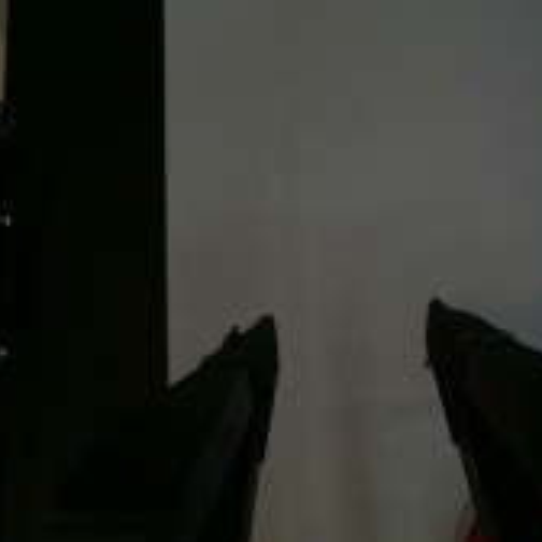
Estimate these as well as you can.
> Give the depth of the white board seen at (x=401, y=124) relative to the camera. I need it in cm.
25.0
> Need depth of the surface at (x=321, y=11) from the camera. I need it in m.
0.271
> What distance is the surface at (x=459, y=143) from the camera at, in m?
0.241
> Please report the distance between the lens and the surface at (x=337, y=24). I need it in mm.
268
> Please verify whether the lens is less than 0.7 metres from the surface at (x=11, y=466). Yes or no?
Yes.
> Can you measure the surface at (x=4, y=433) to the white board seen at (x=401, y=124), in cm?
24.9
